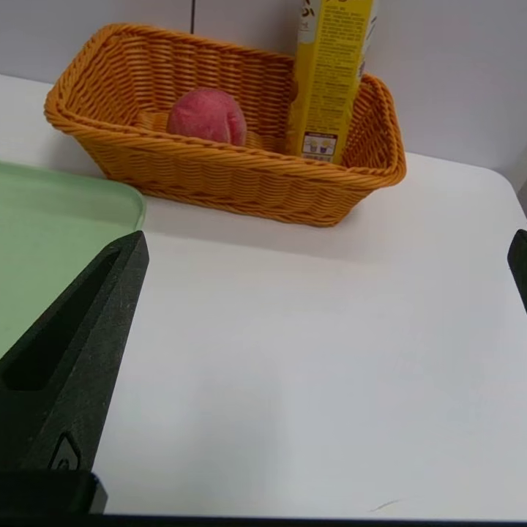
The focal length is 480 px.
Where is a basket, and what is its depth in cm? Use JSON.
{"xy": [140, 64], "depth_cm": 49.5}
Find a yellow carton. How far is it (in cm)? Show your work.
Position in the image: (326, 35)
Opposite edges: (295, 73), (359, 82)
Span in the image = √((359 − 295)² + (82 − 73)²) = 65 px
Actual span ≈ 5.6 cm
Depth = focal length × actual span / span in the image = 480 × 5.6 / 65 = 41.4 cm
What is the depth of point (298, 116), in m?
0.44
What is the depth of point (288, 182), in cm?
39.8
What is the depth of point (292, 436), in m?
0.31
